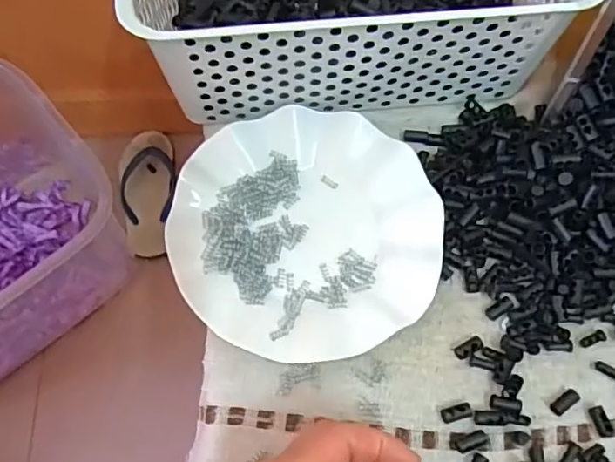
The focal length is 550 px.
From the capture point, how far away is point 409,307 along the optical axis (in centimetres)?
35.5

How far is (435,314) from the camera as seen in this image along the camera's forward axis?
0.374 metres

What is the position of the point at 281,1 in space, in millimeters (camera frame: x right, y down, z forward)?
(-18, -158, 376)

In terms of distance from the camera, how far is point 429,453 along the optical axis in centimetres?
33.7

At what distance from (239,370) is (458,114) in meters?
0.254

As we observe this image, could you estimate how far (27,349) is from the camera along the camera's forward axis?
2.670 ft

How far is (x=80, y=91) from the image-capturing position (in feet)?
3.106

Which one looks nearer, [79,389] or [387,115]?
[387,115]

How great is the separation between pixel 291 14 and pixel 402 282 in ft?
0.643

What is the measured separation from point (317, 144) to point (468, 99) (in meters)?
0.126

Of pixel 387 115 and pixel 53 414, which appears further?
pixel 53 414

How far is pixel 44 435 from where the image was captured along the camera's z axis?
797 millimetres

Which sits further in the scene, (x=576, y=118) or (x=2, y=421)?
(x=2, y=421)

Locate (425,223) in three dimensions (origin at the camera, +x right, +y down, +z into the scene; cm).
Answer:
(8.2, -0.5, 37.9)

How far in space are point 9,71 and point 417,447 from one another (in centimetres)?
71.8

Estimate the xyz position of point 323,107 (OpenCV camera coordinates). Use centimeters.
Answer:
(1.2, -9.5, 42.1)

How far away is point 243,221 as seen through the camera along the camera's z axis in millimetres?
387

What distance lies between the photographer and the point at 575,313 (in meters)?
0.365

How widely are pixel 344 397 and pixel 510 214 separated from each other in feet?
0.549

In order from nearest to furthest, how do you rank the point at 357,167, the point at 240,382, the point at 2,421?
the point at 240,382 < the point at 357,167 < the point at 2,421

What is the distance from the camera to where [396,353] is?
14.26 inches

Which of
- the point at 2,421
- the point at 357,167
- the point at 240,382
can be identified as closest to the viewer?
the point at 240,382

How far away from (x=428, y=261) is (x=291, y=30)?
0.569ft
